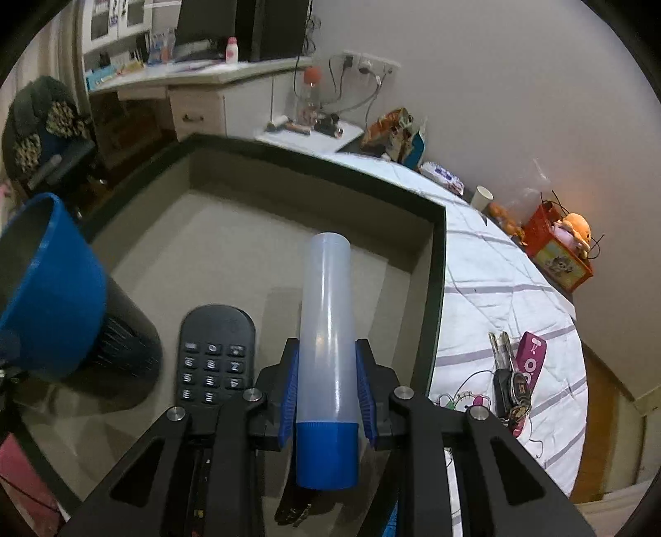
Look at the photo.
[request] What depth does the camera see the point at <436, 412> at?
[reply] around 6.5 cm
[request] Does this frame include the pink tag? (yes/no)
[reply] yes
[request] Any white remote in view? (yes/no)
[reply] no
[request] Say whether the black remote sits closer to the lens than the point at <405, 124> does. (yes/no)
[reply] yes
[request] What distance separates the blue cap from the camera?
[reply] around 7.9 cm
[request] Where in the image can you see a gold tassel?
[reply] not in this picture
